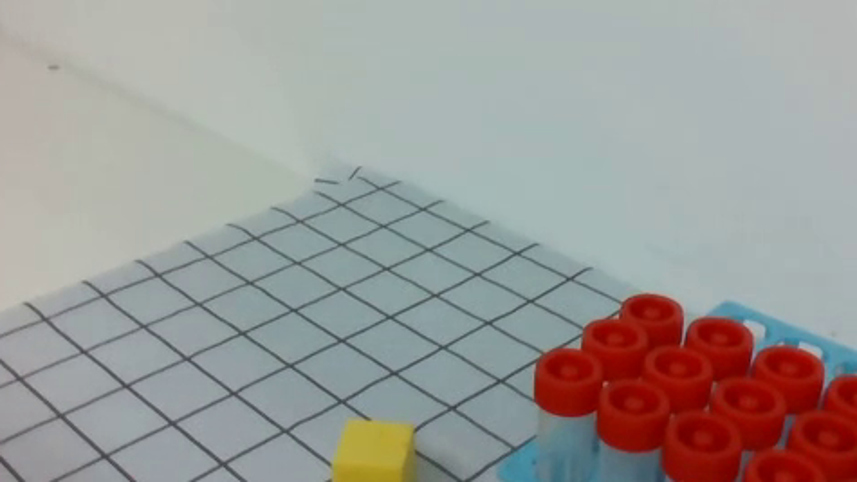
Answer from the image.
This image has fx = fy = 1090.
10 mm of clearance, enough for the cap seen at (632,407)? no
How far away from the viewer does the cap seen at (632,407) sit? 426 mm
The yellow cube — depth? 499 mm
